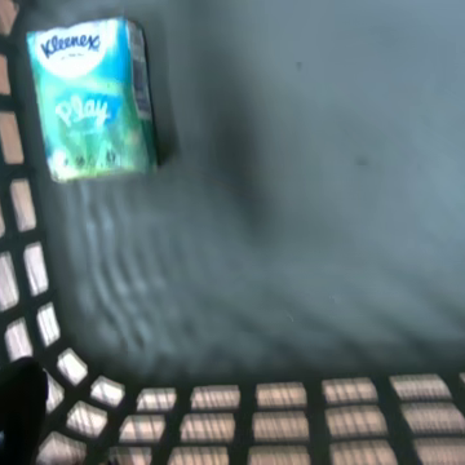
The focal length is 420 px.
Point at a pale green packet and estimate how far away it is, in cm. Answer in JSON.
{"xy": [89, 53], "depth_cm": 20.1}
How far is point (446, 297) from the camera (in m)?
0.232
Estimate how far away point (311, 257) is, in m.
0.236
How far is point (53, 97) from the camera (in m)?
0.206
